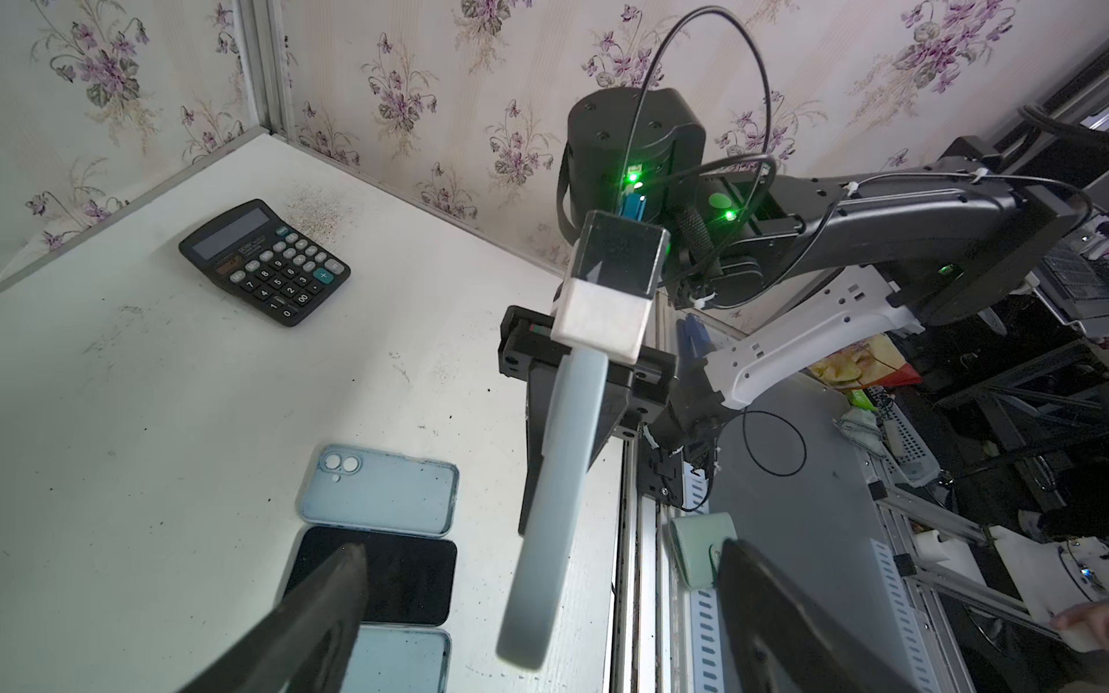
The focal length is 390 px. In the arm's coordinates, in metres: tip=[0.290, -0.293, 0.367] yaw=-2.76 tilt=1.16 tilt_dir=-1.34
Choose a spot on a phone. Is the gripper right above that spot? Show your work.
Phone: at (410, 569)
Going straight down, the gripper lands at: (415, 648)
Offset right in the picture ≈ -0.016 m
Offset up in the picture ≈ 0.059 m
Picture right, in the arm's axes = (cos(yaw), sin(yaw)) = (cos(-2.76), sin(-2.76)) = (-0.928, -0.372)
Picture up, in the arm's axes = (-sin(yaw), cos(yaw)) = (0.372, -0.928)
Move = offset right × picture right + offset up × picture up = -0.016 × (-0.928, -0.372) + 0.059 × (0.372, -0.928) = (0.037, -0.049) m
Target = tip + move = (0.290, -0.293) + (0.037, -0.049) = (0.327, -0.342) m
Length of the move = √(0.037² + (-0.049)²) = 0.061 m
Lined up (within 0.02 m)? 0.061 ≥ 0.02, so no
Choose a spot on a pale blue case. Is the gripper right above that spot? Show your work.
Pale blue case: at (394, 494)
Going straight down, the gripper lands at: (415, 648)
Offset right in the picture ≈ -0.046 m
Offset up in the picture ≈ 0.125 m
Picture right, in the arm's axes = (cos(yaw), sin(yaw)) = (cos(-2.76), sin(-2.76)) = (-0.928, -0.372)
Picture up, in the arm's axes = (-sin(yaw), cos(yaw)) = (0.372, -0.928)
Move = offset right × picture right + offset up × picture up = -0.046 × (-0.928, -0.372) + 0.125 × (0.372, -0.928) = (0.089, -0.099) m
Target = tip + move = (0.290, -0.293) + (0.089, -0.099) = (0.379, -0.392) m
Length of the move = √(0.089² + (-0.099)²) = 0.133 m
Lined up (within 0.02 m)? 0.133 ≥ 0.02, so no
